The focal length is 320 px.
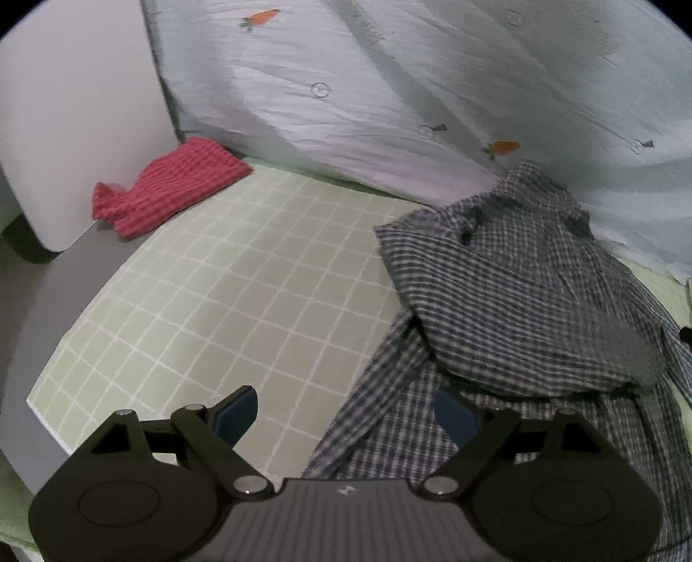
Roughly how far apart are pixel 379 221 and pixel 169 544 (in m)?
0.448

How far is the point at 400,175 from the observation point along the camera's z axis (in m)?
0.481

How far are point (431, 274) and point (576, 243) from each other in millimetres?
283

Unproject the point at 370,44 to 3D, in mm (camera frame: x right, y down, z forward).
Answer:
(44, -421, 373)

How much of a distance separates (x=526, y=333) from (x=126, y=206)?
0.592m

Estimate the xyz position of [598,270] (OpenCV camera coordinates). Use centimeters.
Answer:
(38.6, -6.3, 36.7)

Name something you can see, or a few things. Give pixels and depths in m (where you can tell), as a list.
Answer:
- green grid mat [242,294]: 0.356 m
- pale carrot-print sheet [433,86]: 0.402 m
- folded red checked cloth [169,186]: 0.462 m
- white board [74,108]

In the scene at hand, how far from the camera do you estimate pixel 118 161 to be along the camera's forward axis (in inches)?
18.30

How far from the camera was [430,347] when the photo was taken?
0.311m

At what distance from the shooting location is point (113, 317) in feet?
1.082

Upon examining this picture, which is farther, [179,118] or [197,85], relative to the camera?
[179,118]

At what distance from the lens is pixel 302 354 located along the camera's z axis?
312 millimetres

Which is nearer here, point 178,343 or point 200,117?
point 178,343

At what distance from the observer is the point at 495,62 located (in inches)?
13.12

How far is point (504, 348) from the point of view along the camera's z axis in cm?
29.3

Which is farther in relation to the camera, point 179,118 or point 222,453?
point 179,118

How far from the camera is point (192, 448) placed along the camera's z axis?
7.3cm

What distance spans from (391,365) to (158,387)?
0.757 feet
